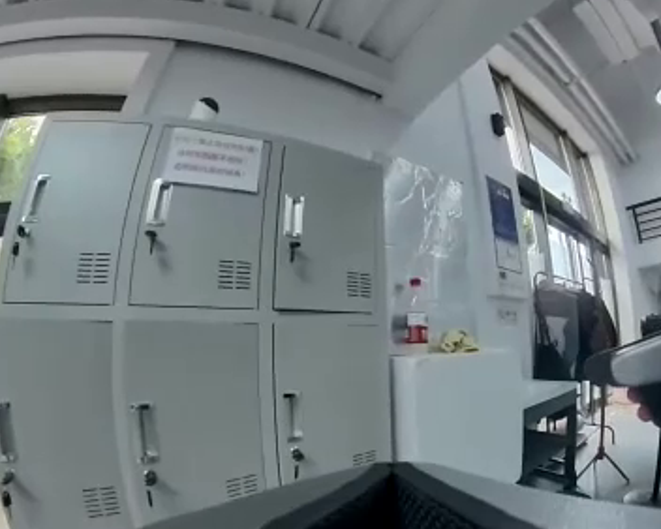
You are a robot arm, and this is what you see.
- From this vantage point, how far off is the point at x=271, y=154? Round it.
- 72 cm
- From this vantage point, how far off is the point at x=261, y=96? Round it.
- 131 cm
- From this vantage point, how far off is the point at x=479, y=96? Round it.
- 211 cm
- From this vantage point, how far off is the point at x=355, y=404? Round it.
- 61 cm
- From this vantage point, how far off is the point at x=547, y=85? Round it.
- 321 cm
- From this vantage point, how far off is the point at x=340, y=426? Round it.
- 59 cm
